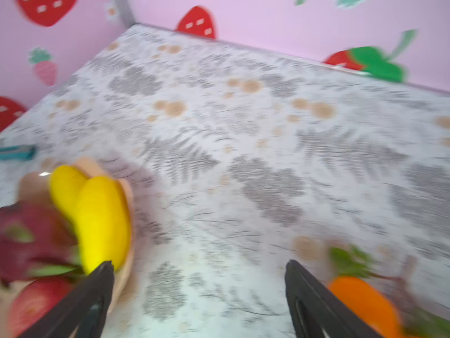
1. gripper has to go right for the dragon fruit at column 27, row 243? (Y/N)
N
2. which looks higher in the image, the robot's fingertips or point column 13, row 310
The robot's fingertips are higher in the image.
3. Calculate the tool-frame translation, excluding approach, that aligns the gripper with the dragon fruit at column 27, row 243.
The sideways and vertical offset from the gripper's axis to the dragon fruit at column 27, row 243 is 20.1cm to the left and 9.2cm down.
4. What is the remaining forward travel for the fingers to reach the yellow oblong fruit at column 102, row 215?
It's 10.8cm.
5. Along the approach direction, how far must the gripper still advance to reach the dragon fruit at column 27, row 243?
Around 10.0cm to go.
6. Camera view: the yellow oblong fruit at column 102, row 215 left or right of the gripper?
Going by the photo, left.
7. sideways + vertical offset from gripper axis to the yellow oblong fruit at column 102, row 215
The gripper should go 10.9cm to the left and 6.0cm down.
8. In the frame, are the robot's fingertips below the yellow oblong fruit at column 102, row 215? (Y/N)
Y.
